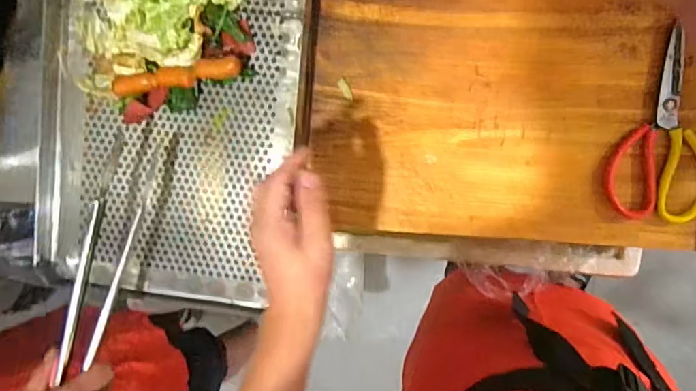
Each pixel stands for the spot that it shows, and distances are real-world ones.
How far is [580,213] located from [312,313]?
13.24 inches

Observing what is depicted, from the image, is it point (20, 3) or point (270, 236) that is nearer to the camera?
point (270, 236)

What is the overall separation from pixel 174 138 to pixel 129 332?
392 mm

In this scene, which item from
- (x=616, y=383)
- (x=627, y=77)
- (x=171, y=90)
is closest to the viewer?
(x=616, y=383)

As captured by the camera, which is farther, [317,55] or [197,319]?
[197,319]

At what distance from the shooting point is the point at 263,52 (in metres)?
0.624

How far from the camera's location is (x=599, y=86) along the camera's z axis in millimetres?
574

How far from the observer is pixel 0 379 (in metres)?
0.817

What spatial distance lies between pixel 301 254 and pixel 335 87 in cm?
26.7

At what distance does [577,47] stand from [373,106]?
0.250 m

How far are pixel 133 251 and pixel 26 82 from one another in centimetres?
29.8

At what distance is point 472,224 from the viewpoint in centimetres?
62.4

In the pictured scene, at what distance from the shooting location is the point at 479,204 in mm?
620

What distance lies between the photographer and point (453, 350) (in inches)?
24.20

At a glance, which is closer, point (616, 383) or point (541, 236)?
point (616, 383)

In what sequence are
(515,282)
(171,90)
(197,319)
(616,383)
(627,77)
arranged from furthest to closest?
(197,319), (515,282), (171,90), (627,77), (616,383)

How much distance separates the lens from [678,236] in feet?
1.879

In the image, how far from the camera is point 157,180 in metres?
0.671

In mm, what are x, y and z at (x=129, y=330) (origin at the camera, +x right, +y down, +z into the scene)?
(-340, 212, 903)

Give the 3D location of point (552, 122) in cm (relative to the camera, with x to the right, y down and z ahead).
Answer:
(24.0, -8.5, 59.1)

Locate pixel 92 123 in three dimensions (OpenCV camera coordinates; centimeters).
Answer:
(-29.7, -8.6, 67.6)

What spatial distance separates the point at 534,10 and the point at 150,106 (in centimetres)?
45.8

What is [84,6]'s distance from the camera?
67.2cm
